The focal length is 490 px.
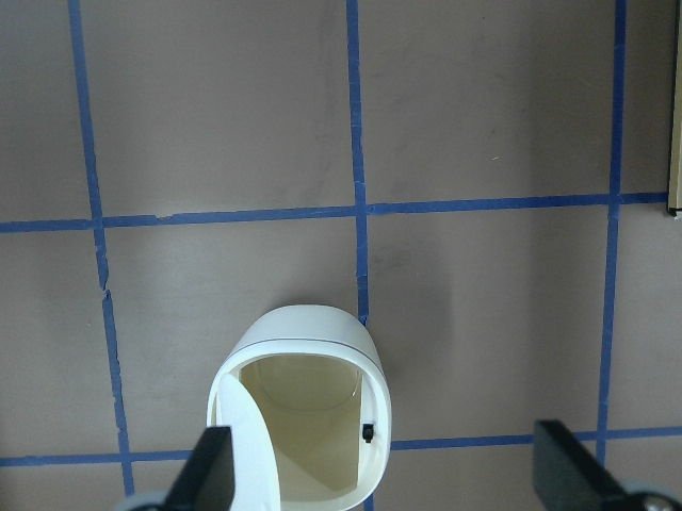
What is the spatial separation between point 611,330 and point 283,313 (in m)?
0.317

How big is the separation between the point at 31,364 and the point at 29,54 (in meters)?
0.289

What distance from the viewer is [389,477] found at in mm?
502

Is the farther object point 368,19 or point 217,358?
point 217,358

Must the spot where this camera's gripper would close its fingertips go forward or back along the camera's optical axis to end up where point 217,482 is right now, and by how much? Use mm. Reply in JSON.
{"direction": "back", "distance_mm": 33}

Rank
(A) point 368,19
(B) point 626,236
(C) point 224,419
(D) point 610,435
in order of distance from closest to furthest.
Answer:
(C) point 224,419 < (A) point 368,19 < (B) point 626,236 < (D) point 610,435

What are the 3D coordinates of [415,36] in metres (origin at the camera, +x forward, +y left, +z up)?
(0.429, -0.059, 0.188)

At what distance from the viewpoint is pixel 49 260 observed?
46.0cm

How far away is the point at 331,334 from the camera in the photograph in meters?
0.365

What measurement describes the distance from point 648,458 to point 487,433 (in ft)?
0.561

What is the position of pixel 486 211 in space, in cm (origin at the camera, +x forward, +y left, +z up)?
(45.7, -12.9, 3.8)

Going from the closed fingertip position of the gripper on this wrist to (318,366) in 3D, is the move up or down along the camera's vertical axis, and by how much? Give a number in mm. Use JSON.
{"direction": "down", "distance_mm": 50}

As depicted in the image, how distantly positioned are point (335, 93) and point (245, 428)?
28.7cm

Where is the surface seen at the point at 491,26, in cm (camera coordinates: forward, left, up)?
(42.9, -12.6, 19.8)

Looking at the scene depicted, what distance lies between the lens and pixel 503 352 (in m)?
0.481

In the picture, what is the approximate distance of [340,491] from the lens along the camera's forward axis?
0.363 m

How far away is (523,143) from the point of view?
44.6 centimetres

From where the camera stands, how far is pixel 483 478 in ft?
1.650

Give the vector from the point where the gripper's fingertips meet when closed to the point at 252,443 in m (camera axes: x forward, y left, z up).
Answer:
(0.177, 0.076, -0.071)

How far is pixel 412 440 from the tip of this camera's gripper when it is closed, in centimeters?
36.3

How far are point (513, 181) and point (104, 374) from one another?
0.431 m

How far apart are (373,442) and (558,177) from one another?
0.946 feet

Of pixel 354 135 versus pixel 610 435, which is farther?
pixel 610 435

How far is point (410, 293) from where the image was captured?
0.470 meters

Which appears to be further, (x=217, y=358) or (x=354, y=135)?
(x=217, y=358)

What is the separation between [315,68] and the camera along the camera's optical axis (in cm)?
43.3

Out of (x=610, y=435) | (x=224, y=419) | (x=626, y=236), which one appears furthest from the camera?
(x=610, y=435)
